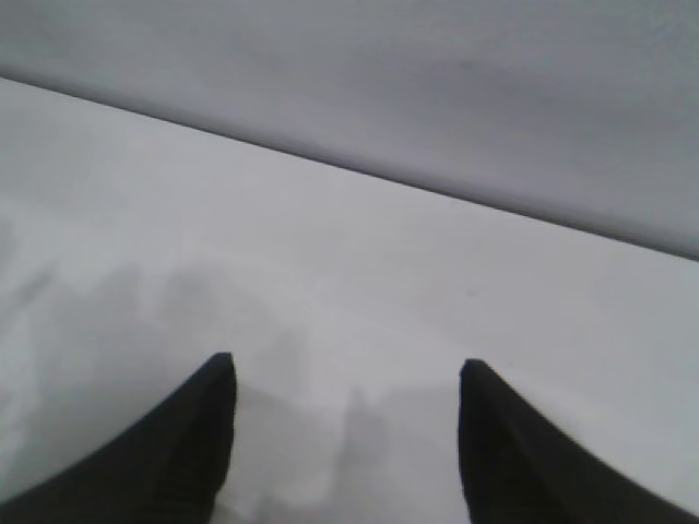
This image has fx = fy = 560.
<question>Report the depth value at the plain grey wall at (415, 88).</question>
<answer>about 287 millimetres</answer>
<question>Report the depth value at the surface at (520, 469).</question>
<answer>about 86 millimetres</answer>
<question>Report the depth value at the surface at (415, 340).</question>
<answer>about 235 millimetres</answer>
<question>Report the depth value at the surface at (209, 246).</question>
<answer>about 282 millimetres</answer>
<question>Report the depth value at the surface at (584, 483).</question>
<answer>about 77 millimetres</answer>
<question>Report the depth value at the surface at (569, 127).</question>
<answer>about 268 millimetres</answer>
